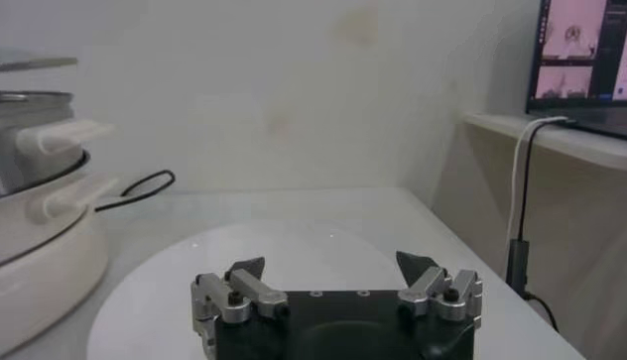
Q1. How far back from the lens is the spot at x=167, y=139, in centimeters? Just the number.
A1. 64.4

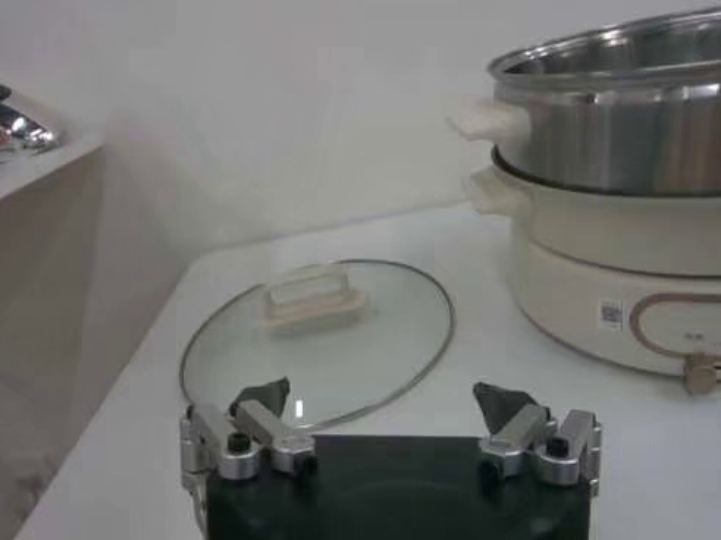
Q2. How far back from the lens is the spot at x=169, y=226, in centimeters? Just the number.
A2. 74.4

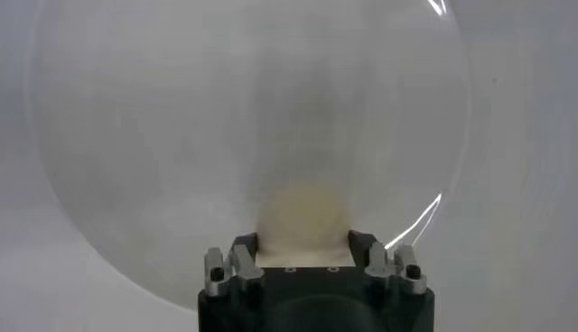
Q3. How far back from the lens is the spot at x=447, y=49, in centimeters? Just the number.
A3. 23.3

